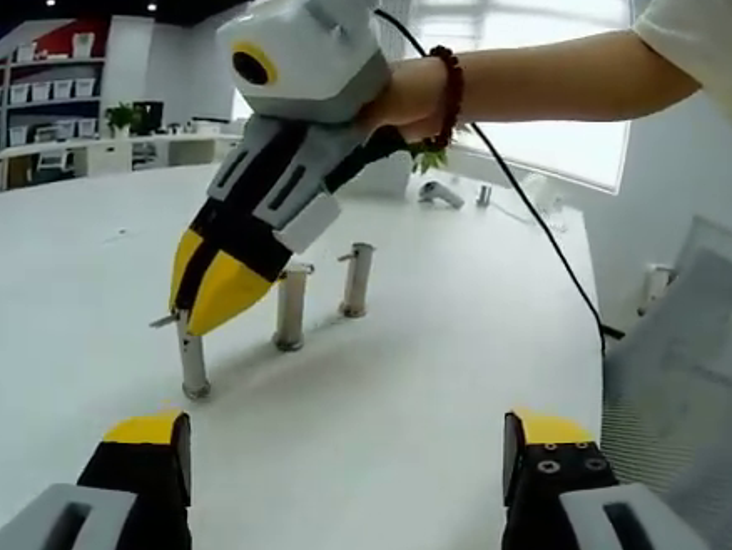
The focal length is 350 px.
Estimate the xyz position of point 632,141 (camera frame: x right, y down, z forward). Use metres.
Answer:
(1.775, -0.846, 1.707)

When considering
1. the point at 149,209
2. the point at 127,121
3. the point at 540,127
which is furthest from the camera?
the point at 127,121

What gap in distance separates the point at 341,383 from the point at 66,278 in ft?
1.021

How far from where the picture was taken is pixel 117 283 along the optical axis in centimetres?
29.2

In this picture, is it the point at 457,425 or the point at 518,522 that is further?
the point at 457,425

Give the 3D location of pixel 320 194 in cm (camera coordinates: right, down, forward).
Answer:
(-2.1, -3.7, 15.7)

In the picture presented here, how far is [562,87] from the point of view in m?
0.184

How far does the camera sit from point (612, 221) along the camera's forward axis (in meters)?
1.917

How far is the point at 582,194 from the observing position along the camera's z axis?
2013mm

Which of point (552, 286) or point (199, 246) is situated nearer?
point (199, 246)

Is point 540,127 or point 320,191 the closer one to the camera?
point 320,191

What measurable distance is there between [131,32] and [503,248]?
5.644 m

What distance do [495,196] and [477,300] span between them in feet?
3.241

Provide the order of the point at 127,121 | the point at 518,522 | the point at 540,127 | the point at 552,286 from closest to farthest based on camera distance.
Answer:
the point at 518,522 < the point at 552,286 < the point at 540,127 < the point at 127,121

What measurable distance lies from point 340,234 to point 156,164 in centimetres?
418.3

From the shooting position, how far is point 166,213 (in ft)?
1.732

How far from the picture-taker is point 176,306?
0.168m

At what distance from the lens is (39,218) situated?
41.2 centimetres

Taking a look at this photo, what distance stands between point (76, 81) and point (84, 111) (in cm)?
47.7

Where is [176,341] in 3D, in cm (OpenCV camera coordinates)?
(-14.3, 5.2, 23.7)

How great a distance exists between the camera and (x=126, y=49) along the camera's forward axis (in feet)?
11.075

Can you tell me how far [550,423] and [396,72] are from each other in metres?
0.181

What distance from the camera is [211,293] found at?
15.6 cm
